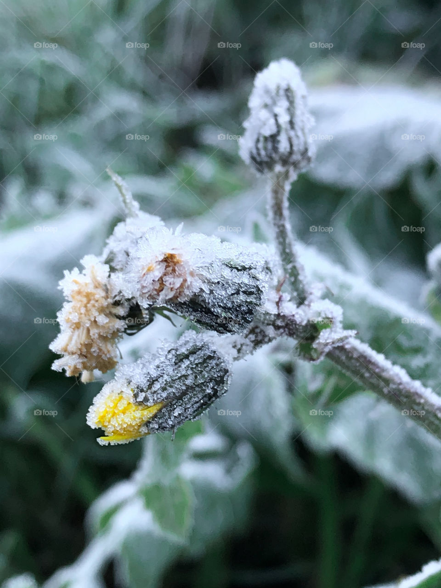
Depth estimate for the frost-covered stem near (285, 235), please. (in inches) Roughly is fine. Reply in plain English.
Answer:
It's roughly 3in from the lens.
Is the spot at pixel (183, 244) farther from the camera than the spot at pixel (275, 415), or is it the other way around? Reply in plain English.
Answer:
Farther: the spot at pixel (275, 415)
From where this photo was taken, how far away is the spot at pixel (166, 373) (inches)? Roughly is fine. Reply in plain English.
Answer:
It's about 3in away.
